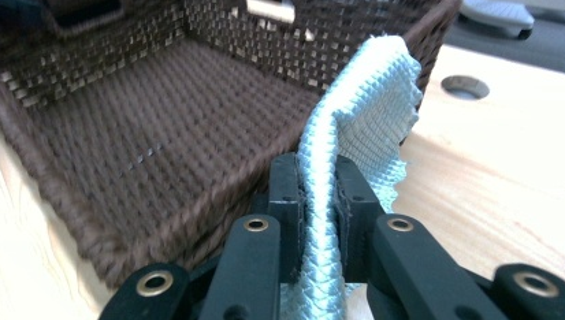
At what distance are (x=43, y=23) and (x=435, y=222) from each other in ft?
1.426

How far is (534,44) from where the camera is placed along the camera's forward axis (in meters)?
1.490

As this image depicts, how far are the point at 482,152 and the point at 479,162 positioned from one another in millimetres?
13

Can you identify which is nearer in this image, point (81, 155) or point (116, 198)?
point (116, 198)

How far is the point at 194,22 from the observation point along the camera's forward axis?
1.366ft

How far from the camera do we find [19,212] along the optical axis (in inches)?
10.20

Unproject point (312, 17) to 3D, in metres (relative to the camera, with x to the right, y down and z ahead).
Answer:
(0.030, -0.143, 0.296)

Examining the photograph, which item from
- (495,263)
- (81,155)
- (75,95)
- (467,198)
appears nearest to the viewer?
(495,263)

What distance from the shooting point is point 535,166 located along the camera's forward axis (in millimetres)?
250

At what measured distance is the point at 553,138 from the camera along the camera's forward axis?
269 millimetres

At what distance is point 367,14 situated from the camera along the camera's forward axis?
26.1cm

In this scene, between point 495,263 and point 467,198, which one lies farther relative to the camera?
point 467,198

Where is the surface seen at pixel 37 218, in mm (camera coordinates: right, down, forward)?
(-209, 50, 254)

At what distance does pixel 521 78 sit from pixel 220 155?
34.9cm

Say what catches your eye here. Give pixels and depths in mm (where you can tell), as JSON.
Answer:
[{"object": "cloth", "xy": [370, 105]}, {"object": "basket", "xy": [164, 131], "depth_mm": 307}]

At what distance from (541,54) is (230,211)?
1915 millimetres

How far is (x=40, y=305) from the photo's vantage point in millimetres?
202

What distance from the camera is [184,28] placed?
0.434 metres
